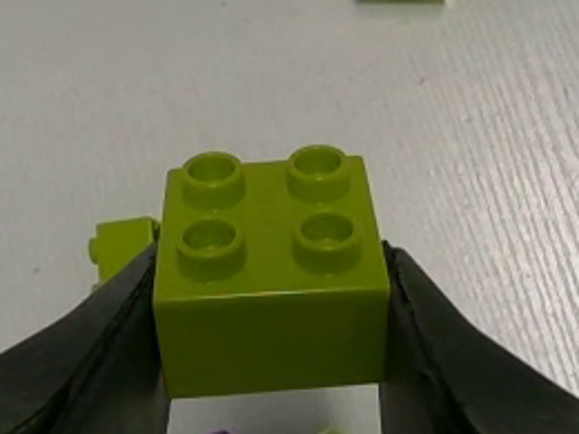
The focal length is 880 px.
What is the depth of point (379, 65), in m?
0.323
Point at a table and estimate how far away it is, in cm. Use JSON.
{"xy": [5, 3], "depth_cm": 35.2}
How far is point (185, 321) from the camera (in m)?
0.120
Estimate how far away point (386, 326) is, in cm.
12.4
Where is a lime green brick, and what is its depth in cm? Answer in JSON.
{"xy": [272, 268], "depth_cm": 12.2}
